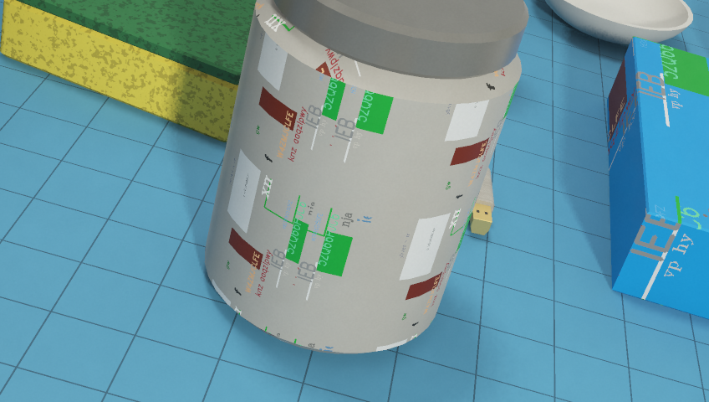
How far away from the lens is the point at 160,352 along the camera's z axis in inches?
14.53

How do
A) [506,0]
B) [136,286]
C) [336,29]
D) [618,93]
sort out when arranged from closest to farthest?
[336,29] < [506,0] < [136,286] < [618,93]

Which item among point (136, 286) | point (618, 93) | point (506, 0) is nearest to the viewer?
point (506, 0)

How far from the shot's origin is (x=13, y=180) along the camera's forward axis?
42.7cm

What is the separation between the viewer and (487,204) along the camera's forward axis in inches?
18.68

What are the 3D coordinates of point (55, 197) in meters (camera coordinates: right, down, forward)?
(-0.111, -0.001, 0.424)

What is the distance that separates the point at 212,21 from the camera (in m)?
0.50

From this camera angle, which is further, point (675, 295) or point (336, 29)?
point (675, 295)

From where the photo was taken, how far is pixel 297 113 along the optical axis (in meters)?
0.34

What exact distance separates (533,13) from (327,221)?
378 millimetres

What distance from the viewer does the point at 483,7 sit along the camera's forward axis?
346mm

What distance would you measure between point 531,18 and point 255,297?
1.200 feet

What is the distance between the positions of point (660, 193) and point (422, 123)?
0.522 ft

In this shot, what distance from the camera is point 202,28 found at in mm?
490

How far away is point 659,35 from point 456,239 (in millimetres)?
330

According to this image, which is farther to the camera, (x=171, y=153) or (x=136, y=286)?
(x=171, y=153)

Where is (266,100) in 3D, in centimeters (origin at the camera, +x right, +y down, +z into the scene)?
(-2.7, -3.0, 34.8)

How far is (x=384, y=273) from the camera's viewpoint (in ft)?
1.20

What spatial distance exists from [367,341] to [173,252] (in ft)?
0.27

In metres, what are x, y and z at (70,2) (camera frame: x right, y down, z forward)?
(-0.120, -0.084, 0.481)

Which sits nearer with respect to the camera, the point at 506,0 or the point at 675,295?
the point at 506,0

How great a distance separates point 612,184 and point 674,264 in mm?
83

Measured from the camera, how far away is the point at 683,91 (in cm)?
54.5
